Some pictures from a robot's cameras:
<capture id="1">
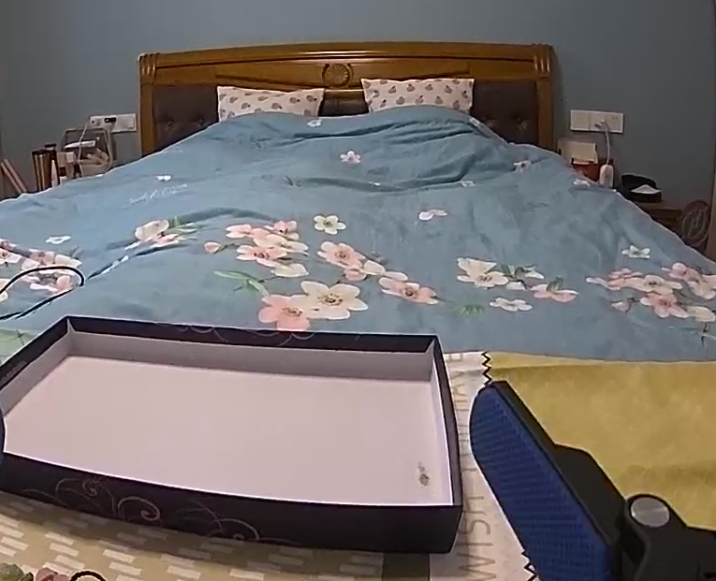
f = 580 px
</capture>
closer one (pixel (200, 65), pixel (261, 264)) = pixel (261, 264)
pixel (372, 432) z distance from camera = 14.2 in
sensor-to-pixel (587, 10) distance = 84.0 in
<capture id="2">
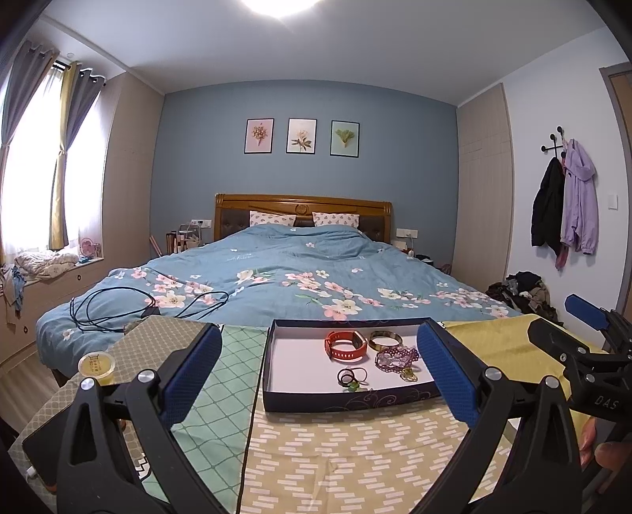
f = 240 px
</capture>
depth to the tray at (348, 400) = 9.1 in
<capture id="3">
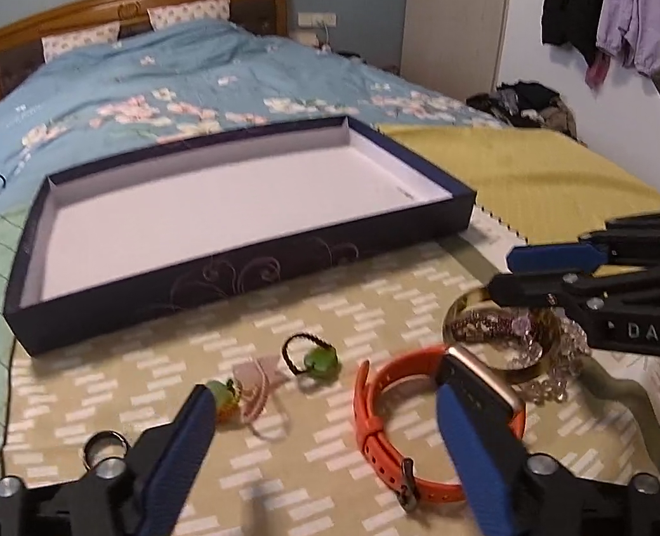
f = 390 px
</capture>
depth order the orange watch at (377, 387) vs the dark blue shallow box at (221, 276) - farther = the dark blue shallow box
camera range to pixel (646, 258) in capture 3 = 5.8 in
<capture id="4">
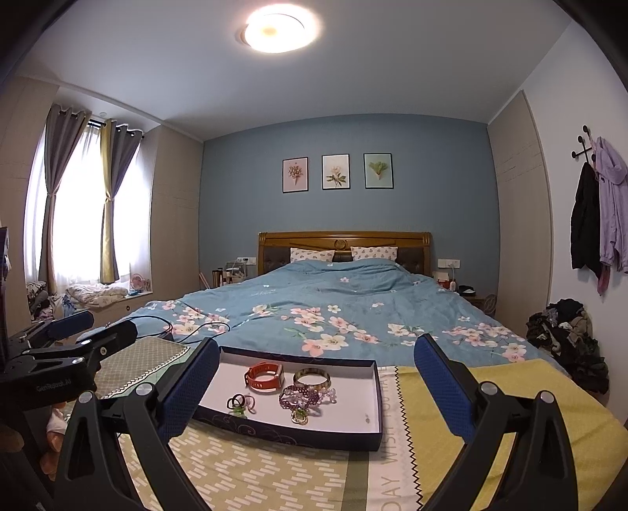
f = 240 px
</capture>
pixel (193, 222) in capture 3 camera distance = 10.3 in
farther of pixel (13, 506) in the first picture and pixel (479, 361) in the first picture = pixel (479, 361) in the first picture
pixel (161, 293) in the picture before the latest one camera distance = 7.1 in
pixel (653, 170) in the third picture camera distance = 44.7 in
